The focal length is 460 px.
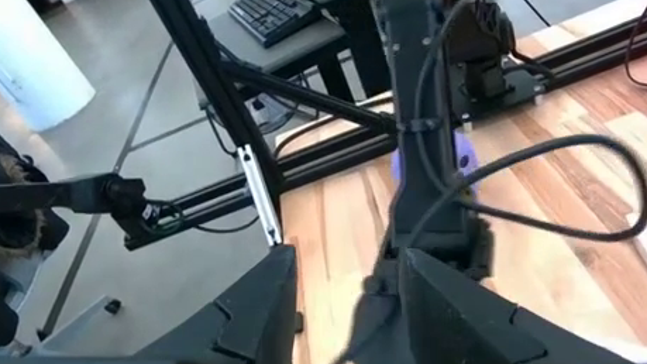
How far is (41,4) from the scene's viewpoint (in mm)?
5891

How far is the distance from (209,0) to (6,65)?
6.304ft

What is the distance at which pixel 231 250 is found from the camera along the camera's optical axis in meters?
2.064

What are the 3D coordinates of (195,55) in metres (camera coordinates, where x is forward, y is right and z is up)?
(0.590, -0.167, 0.163)

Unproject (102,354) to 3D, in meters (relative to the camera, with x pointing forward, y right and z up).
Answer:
(1.814, -0.902, -0.703)

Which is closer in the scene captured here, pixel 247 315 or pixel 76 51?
pixel 247 315

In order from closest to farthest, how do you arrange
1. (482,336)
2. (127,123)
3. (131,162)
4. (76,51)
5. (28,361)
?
(28,361)
(482,336)
(131,162)
(127,123)
(76,51)

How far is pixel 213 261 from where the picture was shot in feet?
6.696

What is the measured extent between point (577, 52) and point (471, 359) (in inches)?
30.44

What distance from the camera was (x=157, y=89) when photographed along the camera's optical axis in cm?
396.6

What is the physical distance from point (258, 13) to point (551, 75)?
0.791 m

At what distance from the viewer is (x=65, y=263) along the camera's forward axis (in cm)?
243.7

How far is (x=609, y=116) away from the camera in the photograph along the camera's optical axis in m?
0.614

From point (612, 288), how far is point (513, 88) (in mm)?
345

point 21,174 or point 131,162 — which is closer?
point 21,174

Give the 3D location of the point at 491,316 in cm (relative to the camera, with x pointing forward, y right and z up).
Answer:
(7.2, 2.6, -2.1)

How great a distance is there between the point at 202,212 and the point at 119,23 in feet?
19.278

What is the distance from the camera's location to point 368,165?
0.718 meters

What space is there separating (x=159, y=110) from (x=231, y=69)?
319.9 cm

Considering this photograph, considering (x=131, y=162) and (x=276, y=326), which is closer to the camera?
(x=276, y=326)

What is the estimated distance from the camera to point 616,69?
679mm

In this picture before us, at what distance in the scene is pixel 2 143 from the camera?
139.2 cm

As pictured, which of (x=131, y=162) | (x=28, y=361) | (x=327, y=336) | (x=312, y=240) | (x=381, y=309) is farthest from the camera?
(x=131, y=162)
